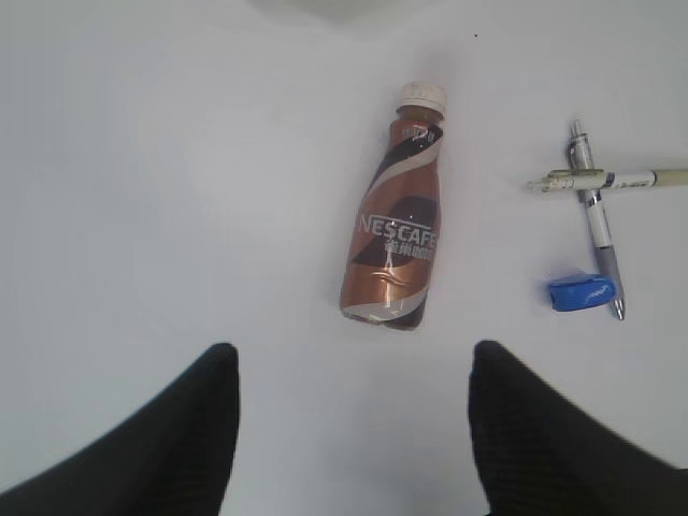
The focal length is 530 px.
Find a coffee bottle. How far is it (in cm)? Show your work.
Position in the image: (392, 249)
Endpoints: (378, 323), (426, 84)
Apparent size = sqrt((426 - 378)^2 + (323 - 84)^2) = 244 px
True size ≈ 16.2 cm
Depth = focal length * true size / apparent size = 530 * 16.2 / 244 = 35.2 cm
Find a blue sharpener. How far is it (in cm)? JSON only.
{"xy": [578, 290], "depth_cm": 35.9}
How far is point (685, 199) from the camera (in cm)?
39.7
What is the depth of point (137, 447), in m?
0.08
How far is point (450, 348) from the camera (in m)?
0.39
